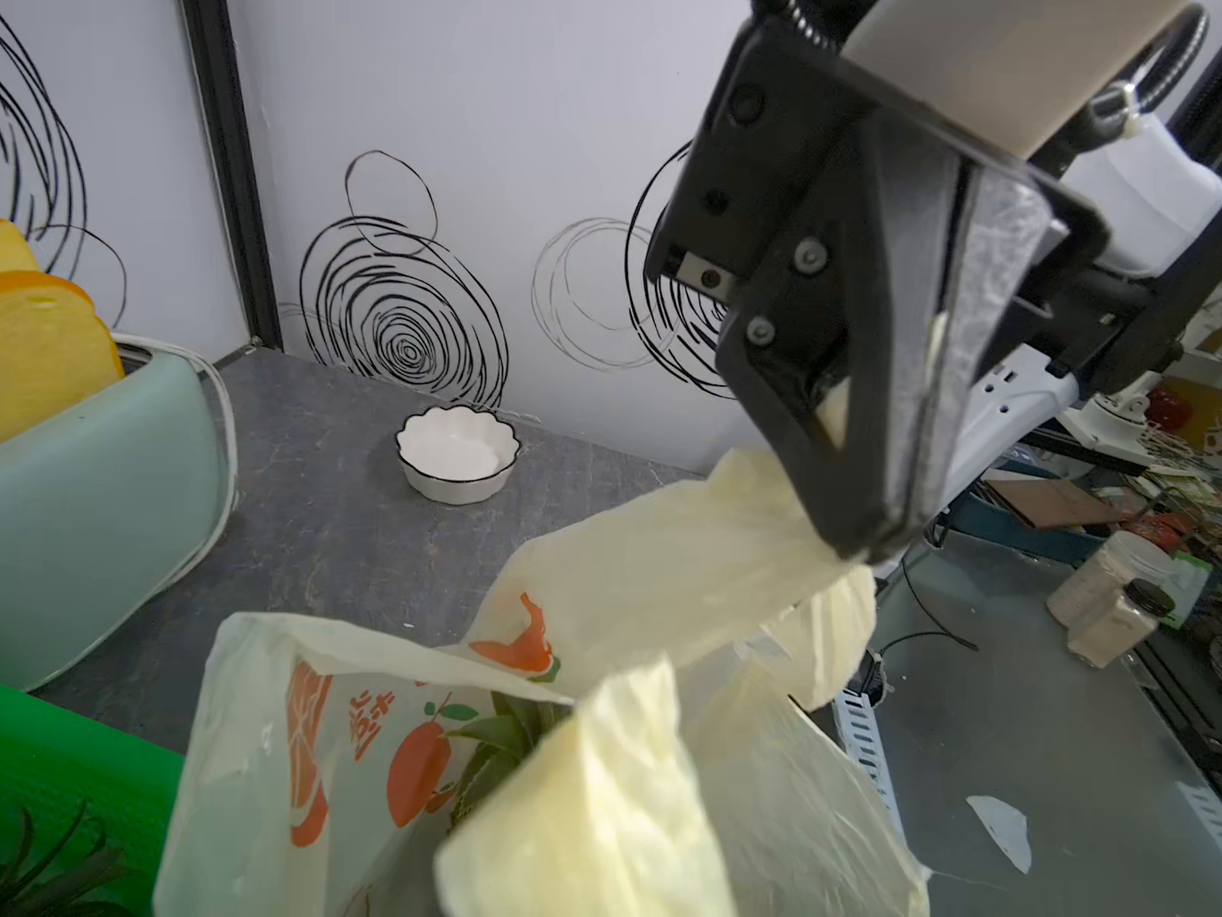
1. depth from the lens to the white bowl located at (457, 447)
~64.1 centimeters
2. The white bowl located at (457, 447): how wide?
~13.3 centimeters
